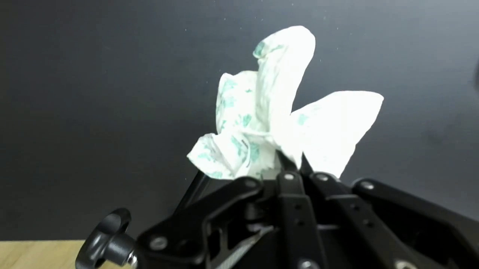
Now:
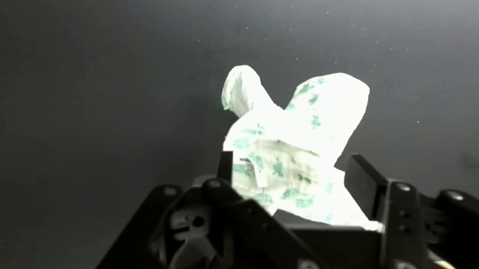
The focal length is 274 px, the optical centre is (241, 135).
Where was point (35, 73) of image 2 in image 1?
[53, 61]
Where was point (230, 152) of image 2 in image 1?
moved
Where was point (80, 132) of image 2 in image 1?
[88, 110]
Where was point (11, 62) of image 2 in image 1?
[34, 52]
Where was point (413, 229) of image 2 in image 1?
on the gripper
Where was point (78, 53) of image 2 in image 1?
[87, 44]
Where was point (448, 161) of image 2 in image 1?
[412, 137]
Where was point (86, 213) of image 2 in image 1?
[93, 181]
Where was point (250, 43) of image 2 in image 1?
[227, 33]
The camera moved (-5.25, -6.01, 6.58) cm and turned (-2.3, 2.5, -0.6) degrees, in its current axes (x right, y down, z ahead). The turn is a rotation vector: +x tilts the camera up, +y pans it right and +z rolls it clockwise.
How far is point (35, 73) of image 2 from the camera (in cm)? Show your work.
Same point in image 1: (53, 61)
Lens distortion: small
Corrected for the turn = (53, 61) rotated by (2.3, -2.5, 0.6) degrees = (33, 44)
Shift in y = 44 - 73 = -29 px
Pixels from centre = 44 - 135 = -91 px
Depth = (focal length * move down - pixels from centre * move ahead) / shift = (274 * (-6.01) - (-91) * 6.58) / (-29) = (-1646.74 - (-598.78)) / (-29) = -1047.96 / (-29) = 36.1 cm
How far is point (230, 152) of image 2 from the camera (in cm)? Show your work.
Same point in image 1: it moved, so can't triangulate
Estimated depth ≈ 15.6 cm
